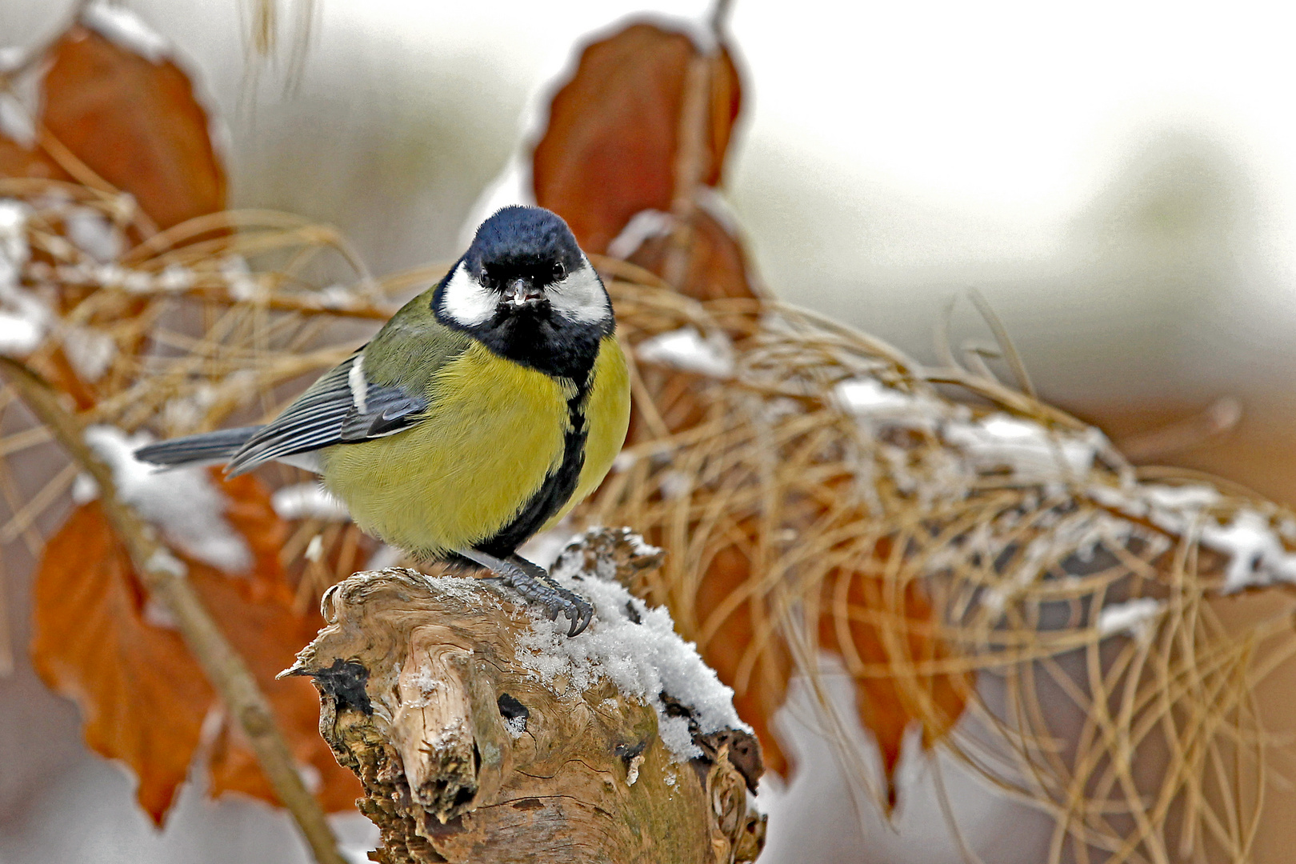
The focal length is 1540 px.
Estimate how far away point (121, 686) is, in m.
0.323
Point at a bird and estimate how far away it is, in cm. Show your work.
Position in the image: (466, 408)
Endpoints: (162, 466), (614, 322)
Size in pixels = √((614 - 162)² + (466 - 322)²) = 474 px
Actual size ≈ 9.8 cm
Depth = focal length × actual size / size in pixels = 1540 × 9.8 / 474 = 31.8 cm
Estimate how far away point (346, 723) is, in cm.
24.6
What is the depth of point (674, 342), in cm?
34.2
